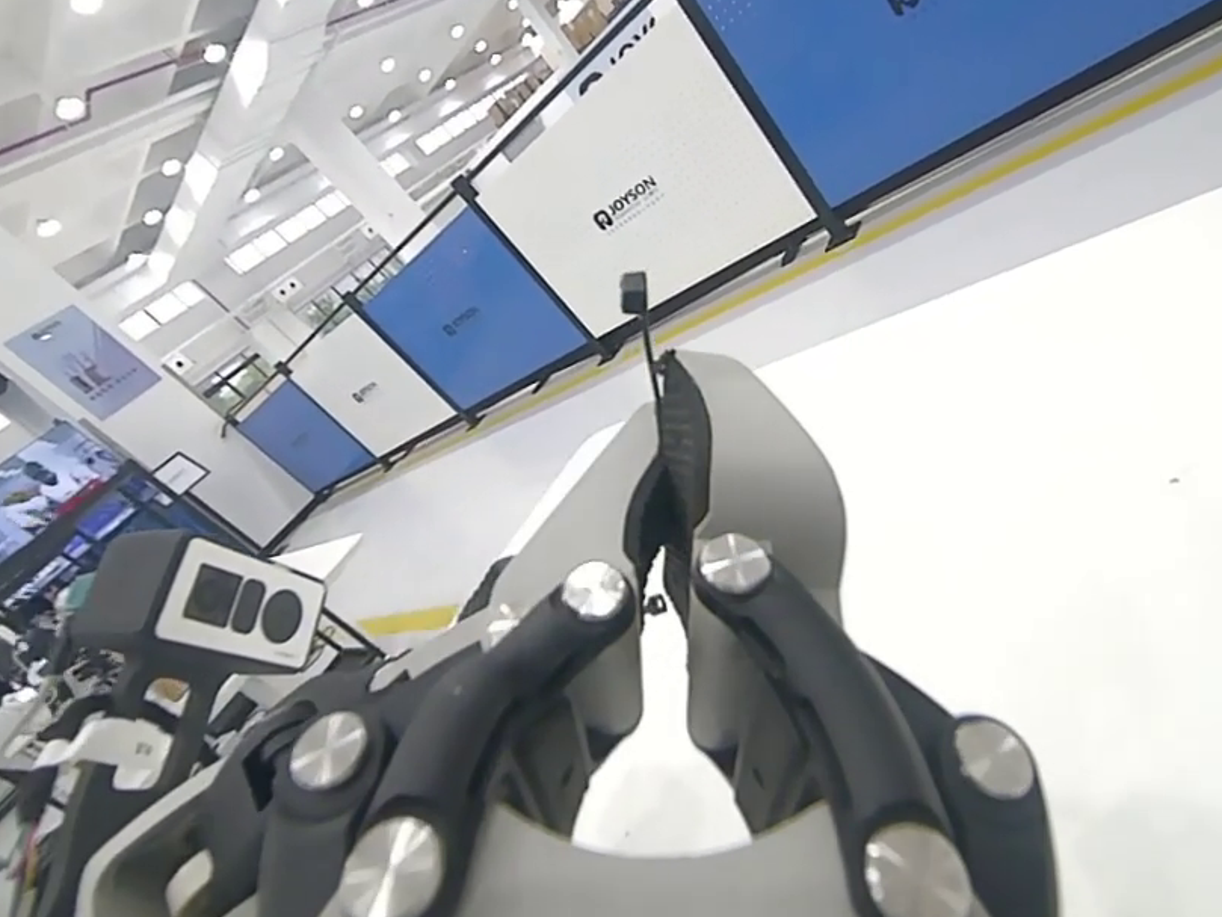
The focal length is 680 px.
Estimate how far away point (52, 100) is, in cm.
540.3
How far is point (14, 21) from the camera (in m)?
4.891
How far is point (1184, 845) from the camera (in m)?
0.184
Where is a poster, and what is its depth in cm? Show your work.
Pixel: (73, 351)
Edge pixels: (61, 389), (108, 330)
Apparent size = √((108 - 61)² + (389 - 330)²) = 75 px
True size ≈ 48.6 cm
Distance = focal length · true size / apparent size = 680 · 48.6 / 75 = 440.6 cm
